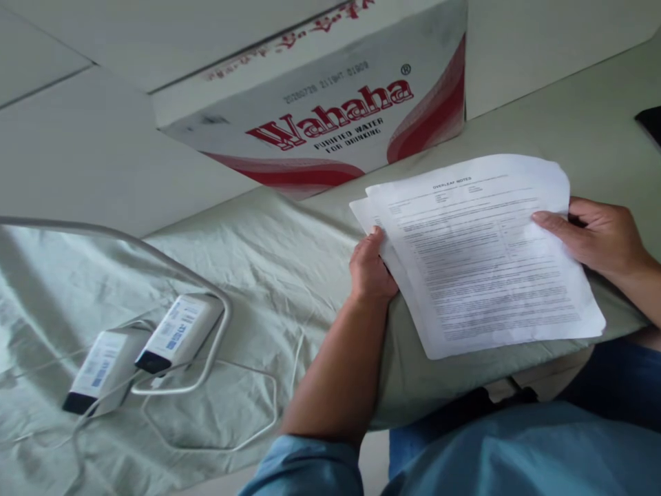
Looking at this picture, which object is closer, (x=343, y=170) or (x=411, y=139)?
(x=411, y=139)

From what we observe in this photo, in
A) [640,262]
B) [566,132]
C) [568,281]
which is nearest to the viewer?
[640,262]

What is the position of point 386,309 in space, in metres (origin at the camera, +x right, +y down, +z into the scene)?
(0.072, 0.111, 0.291)

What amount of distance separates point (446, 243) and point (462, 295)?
9.3 cm

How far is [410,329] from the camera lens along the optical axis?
0.278 metres

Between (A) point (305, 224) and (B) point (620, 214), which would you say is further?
(A) point (305, 224)

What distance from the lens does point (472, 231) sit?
222 millimetres

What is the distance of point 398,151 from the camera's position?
0.344 meters

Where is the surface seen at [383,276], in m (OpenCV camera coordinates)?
(0.063, 0.047, 0.269)

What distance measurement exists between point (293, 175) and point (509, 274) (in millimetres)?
358

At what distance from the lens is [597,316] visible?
150 millimetres

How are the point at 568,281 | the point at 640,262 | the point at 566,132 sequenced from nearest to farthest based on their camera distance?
the point at 640,262 < the point at 568,281 < the point at 566,132

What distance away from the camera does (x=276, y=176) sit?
373 mm

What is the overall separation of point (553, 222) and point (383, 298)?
0.232 m

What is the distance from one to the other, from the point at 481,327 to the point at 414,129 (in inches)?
14.85

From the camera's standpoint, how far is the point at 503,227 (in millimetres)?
205

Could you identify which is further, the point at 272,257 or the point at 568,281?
the point at 272,257

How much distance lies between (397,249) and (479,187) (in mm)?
138

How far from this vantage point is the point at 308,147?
325 millimetres

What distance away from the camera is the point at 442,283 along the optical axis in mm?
256

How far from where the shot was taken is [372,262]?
25.9cm

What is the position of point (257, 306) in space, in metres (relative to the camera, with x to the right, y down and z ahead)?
(-0.104, 0.121, 0.417)

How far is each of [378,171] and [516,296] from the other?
0.341 m
